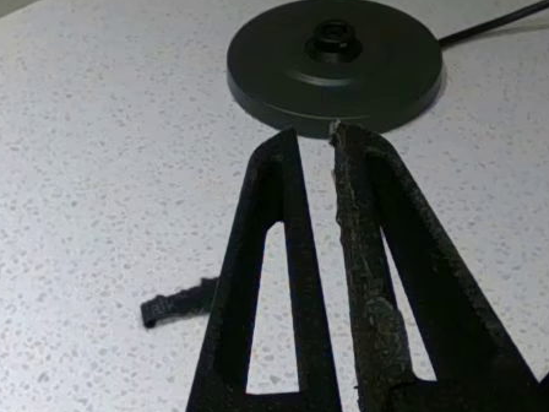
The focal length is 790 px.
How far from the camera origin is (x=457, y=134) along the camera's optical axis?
1.573 feet

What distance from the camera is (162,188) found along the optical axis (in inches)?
17.97

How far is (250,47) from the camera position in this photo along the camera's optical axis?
527mm

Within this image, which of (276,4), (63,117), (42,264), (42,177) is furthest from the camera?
(276,4)

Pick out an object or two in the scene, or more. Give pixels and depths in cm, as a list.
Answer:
- base disc (335, 63): 50.5 cm

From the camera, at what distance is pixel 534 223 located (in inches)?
16.77

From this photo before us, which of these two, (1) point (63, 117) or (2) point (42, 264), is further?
(1) point (63, 117)

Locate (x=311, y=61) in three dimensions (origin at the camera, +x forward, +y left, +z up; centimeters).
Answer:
(50.9, -2.3, 9.3)

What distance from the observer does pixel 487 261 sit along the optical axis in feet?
1.342

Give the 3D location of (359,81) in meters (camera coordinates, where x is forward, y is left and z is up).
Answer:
(0.493, -0.052, 0.078)

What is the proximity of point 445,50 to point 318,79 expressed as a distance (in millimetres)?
104

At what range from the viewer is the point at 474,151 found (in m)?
0.468

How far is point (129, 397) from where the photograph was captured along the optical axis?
36.0 centimetres

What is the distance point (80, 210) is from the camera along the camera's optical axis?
44.6cm

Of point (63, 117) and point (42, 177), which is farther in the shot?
point (63, 117)

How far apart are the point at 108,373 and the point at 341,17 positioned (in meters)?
0.298

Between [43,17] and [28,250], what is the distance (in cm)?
24.0

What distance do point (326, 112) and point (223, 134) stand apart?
6.5cm
